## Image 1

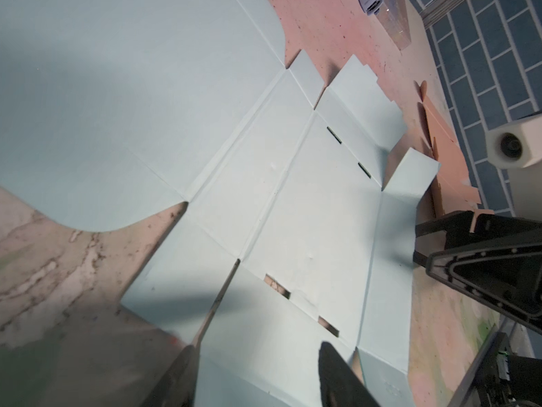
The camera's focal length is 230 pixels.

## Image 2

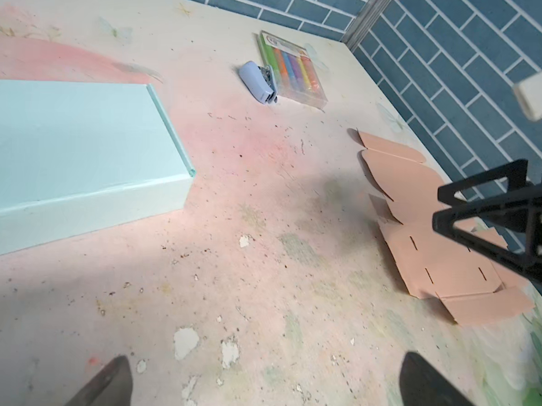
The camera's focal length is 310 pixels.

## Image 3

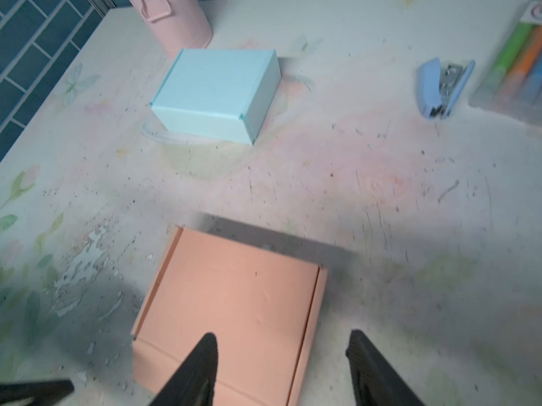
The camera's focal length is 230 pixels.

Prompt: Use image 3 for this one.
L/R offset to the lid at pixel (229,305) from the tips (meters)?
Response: left by 0.039

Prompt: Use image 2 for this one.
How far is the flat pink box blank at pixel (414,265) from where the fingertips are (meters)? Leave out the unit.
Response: 0.388

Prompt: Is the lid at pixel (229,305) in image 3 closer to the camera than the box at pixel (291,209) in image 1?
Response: no

